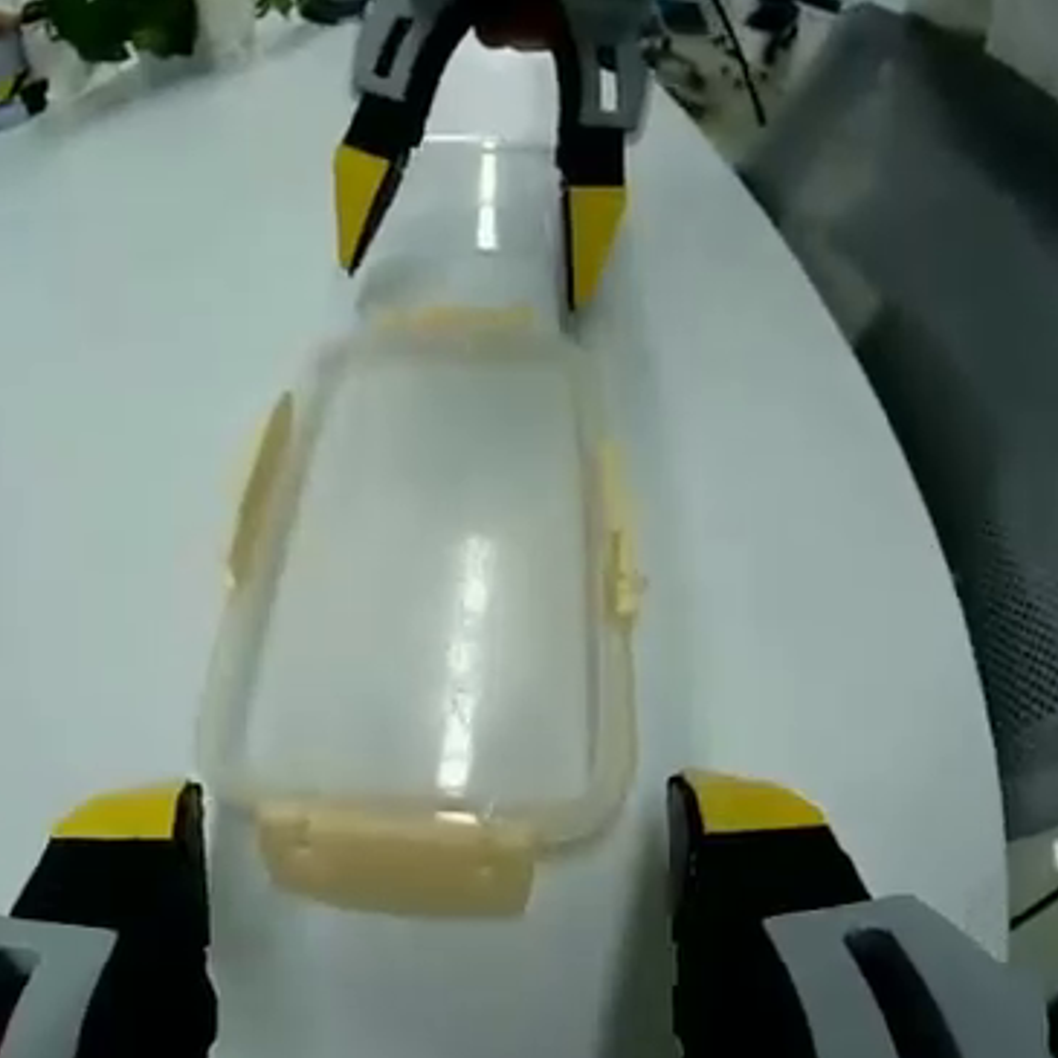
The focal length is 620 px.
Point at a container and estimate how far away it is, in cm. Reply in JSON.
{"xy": [418, 708], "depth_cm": 15.6}
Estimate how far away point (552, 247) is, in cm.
28.5
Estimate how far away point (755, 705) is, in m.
0.15
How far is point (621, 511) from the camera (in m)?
0.19
